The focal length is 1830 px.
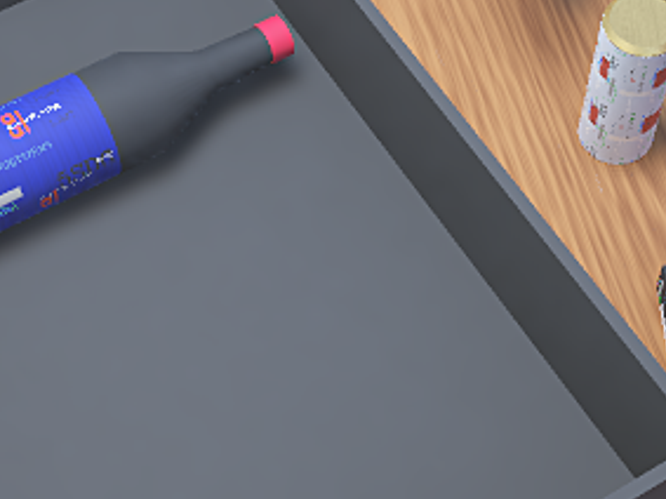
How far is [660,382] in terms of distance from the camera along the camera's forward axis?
3.497 feet

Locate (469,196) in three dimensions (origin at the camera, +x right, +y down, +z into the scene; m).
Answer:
(0.089, -0.035, 1.191)

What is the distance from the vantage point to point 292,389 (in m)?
1.192

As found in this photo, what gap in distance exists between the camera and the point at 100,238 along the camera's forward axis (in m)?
1.250

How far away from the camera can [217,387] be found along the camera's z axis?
119.2cm

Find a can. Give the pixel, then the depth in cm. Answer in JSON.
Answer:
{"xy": [629, 76], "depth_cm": 119.9}

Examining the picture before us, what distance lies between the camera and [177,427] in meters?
1.176

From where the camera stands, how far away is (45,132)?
3.956ft

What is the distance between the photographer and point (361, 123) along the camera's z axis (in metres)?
1.303

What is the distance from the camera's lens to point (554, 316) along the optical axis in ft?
3.796
